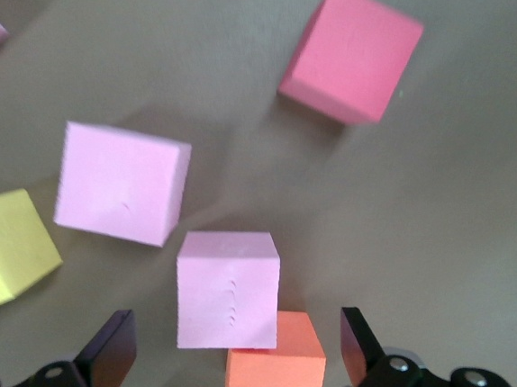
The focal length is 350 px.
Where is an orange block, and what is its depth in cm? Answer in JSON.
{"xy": [274, 363], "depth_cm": 22.2}
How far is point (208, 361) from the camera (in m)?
0.281
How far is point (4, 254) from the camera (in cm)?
20.6
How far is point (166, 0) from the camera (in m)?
0.241
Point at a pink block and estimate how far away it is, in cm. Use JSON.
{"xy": [228, 288], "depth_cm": 21.3}
